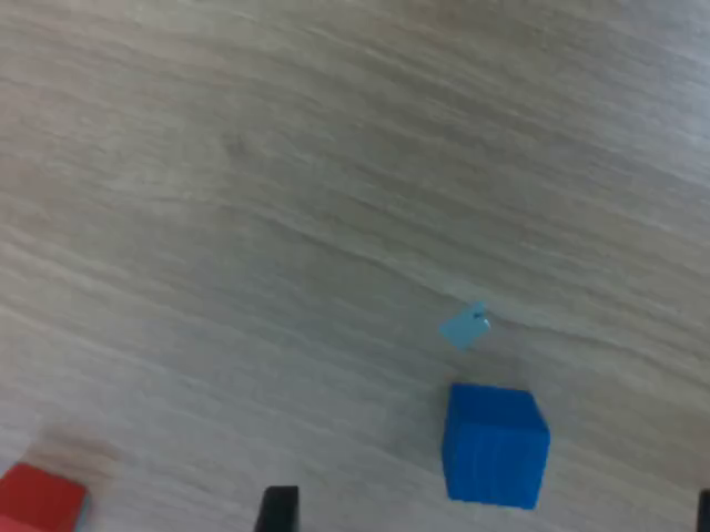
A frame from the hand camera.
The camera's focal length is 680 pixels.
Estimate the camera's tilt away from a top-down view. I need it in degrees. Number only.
17
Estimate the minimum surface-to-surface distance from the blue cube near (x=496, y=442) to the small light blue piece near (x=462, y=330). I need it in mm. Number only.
11
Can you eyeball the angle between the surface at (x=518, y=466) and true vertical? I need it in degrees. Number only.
87
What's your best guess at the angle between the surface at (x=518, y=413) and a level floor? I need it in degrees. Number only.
89
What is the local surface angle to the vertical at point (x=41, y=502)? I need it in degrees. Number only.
2
